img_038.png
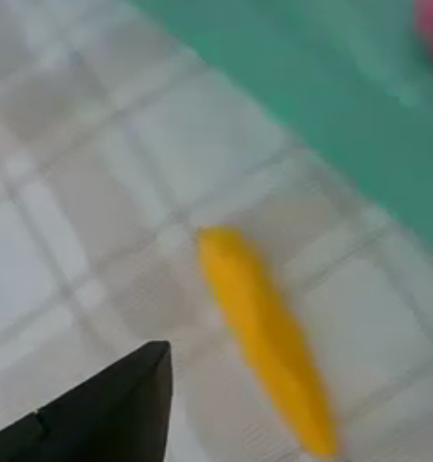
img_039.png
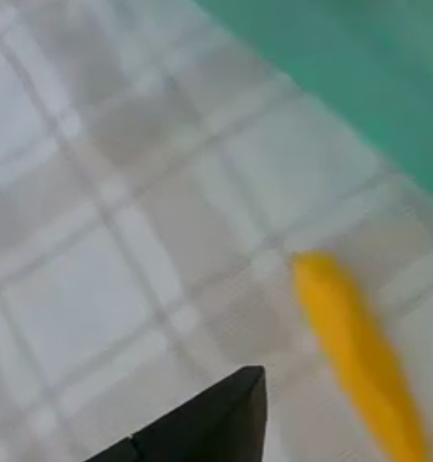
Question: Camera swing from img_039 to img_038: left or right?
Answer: right

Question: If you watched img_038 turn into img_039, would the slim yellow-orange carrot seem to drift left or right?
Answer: right

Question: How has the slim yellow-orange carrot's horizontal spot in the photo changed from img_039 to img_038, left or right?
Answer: left

